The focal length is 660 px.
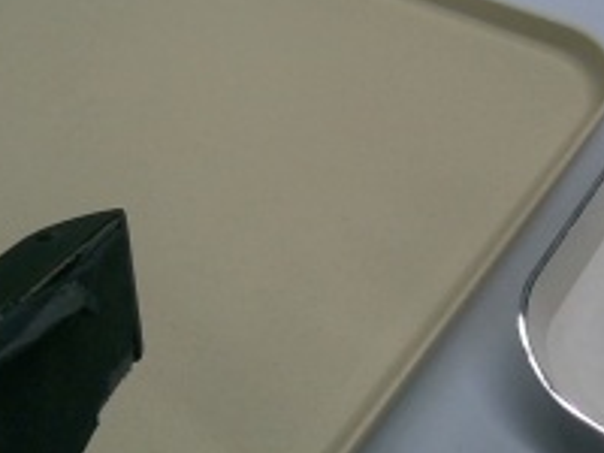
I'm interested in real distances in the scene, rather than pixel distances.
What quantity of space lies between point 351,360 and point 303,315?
2.2 cm

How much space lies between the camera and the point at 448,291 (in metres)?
0.20

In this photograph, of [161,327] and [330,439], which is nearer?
[330,439]

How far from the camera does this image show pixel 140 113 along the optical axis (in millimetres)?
276

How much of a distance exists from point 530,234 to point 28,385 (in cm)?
16.8

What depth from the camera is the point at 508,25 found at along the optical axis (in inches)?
10.32

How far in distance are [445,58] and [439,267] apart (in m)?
0.10

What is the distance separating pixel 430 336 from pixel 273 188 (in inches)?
3.36

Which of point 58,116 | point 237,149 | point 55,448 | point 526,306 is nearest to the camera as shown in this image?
point 55,448

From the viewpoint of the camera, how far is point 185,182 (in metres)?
0.25

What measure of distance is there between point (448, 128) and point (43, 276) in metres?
0.19

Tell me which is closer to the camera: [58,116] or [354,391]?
[354,391]

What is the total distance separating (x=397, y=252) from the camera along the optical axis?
21.1 centimetres

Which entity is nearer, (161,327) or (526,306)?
(526,306)

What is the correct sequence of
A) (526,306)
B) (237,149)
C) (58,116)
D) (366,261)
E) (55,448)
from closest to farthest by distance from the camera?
(55,448), (526,306), (366,261), (237,149), (58,116)

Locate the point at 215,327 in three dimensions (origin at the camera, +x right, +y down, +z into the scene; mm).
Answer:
(-25, 31, 208)

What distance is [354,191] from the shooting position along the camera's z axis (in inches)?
9.05

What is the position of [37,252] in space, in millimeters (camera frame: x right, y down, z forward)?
(-30, 3, 80)

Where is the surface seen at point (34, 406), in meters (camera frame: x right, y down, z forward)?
(-0.026, 0.018, 0.071)

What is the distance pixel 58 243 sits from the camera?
82 millimetres

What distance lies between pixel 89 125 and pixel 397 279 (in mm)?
147

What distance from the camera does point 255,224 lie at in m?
0.23

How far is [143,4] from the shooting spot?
32.6cm
